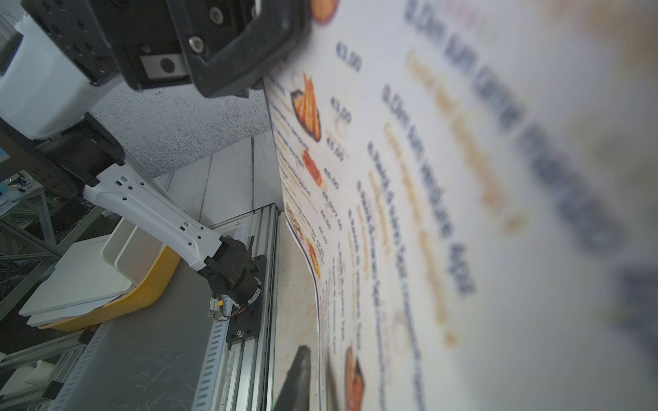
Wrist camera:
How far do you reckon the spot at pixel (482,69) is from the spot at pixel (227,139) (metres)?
Around 0.655 m

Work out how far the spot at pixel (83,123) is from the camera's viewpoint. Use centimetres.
Around 30.5 cm

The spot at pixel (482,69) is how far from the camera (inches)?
Around 1.3 in

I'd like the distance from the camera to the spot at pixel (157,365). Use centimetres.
Around 47.6 cm

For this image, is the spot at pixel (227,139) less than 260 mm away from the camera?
Nope

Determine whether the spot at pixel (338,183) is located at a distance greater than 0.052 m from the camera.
Yep

